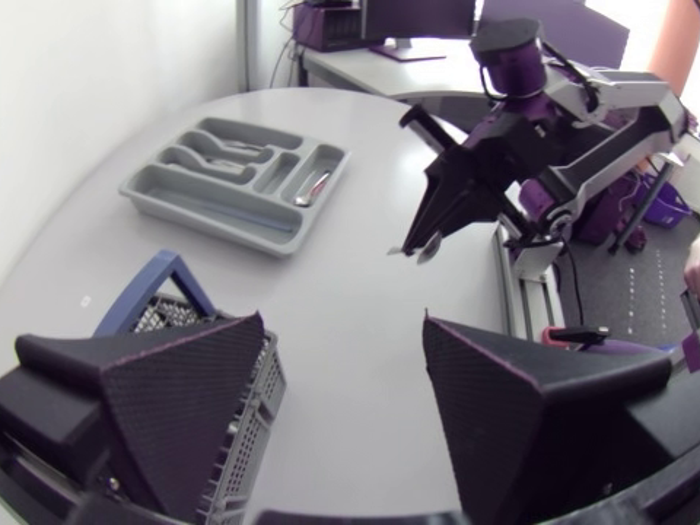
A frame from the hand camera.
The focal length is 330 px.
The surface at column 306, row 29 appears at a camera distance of 44.3in.
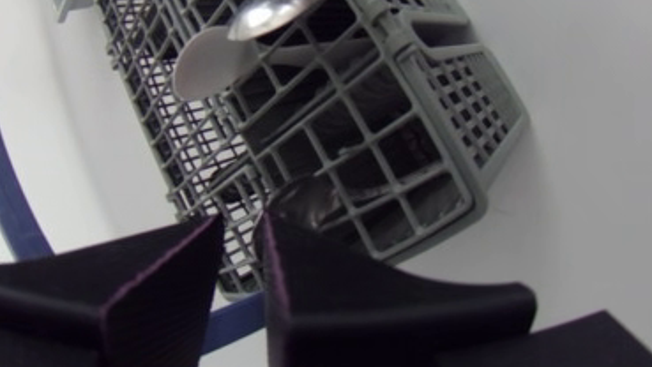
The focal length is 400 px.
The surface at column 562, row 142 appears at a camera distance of 7.4in.
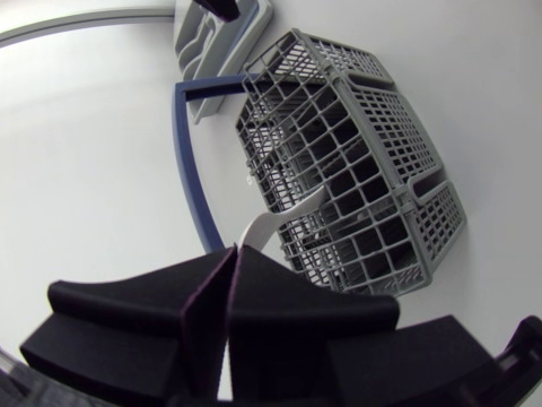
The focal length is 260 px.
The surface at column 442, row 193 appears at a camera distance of 7.3in.
